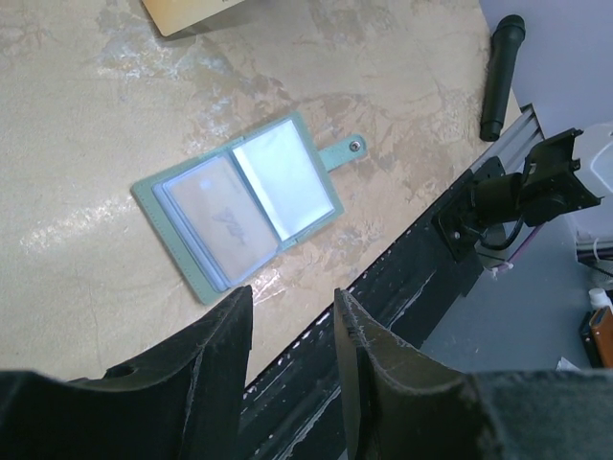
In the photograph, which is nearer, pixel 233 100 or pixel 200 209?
pixel 200 209

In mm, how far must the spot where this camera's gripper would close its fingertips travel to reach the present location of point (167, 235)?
161

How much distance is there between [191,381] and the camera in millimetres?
68

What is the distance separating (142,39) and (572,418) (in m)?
0.338

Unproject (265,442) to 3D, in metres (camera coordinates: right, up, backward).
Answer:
(-0.038, -0.170, -0.301)

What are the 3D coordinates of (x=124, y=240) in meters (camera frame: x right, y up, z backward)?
(-0.132, -0.005, -0.260)

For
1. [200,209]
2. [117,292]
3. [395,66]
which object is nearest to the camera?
[117,292]

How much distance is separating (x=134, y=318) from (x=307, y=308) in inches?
5.82

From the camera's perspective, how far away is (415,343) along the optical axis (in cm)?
41.4

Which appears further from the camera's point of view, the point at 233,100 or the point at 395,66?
the point at 395,66

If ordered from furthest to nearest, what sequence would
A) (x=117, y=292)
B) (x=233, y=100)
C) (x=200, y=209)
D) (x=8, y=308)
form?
(x=233, y=100) > (x=200, y=209) > (x=117, y=292) > (x=8, y=308)

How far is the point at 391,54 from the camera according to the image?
464 mm

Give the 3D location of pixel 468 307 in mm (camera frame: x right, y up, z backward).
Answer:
(203, -96, -484)

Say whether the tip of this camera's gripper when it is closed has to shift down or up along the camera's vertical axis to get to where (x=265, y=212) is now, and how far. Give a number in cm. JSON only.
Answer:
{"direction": "up", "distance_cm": 4.2}

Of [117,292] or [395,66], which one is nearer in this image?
[117,292]

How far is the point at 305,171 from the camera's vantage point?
1.091 ft

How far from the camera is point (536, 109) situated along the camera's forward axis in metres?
0.681

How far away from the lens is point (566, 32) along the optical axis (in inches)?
23.11

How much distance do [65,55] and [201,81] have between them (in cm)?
9.5

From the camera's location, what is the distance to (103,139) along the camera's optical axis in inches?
10.24

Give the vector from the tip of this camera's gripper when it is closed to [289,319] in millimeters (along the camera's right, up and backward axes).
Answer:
(-12, -52, -184)

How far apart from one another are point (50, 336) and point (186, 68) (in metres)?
0.220

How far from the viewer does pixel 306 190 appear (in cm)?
33.4

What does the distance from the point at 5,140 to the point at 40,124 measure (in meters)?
0.022

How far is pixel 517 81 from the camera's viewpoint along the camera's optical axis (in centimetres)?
67.3

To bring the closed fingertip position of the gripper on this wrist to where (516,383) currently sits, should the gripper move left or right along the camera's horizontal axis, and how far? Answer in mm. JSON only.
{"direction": "right", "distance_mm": 26}

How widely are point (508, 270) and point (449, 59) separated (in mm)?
323
